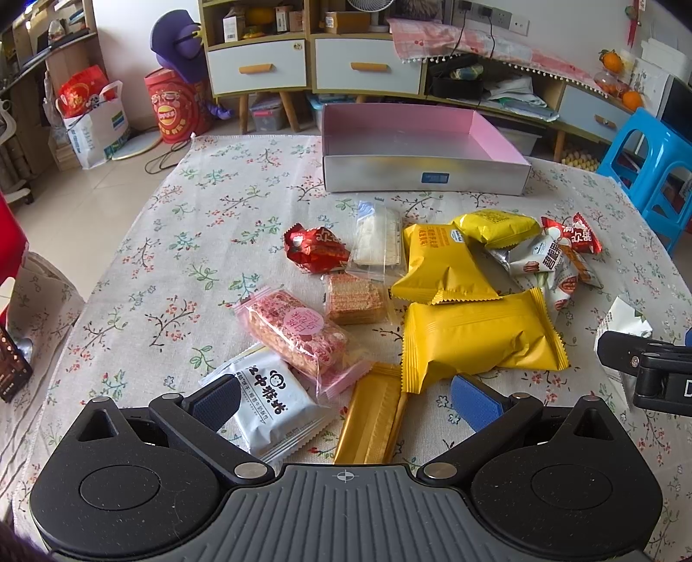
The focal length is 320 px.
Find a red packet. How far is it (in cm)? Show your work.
Position in the image: (315, 250)
Endpoints: (284, 245), (349, 254)
Size in the image = √((349 - 284)² + (254 - 245)²) = 66 px
True size ≈ 5.5 cm
Depth = focal length · true size / size in the image = 320 · 5.5 / 66 = 26.7 cm
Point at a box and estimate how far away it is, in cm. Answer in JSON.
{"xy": [376, 147], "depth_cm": 41.8}
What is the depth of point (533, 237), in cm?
24.6
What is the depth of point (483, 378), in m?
0.217
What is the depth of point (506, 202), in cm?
35.1
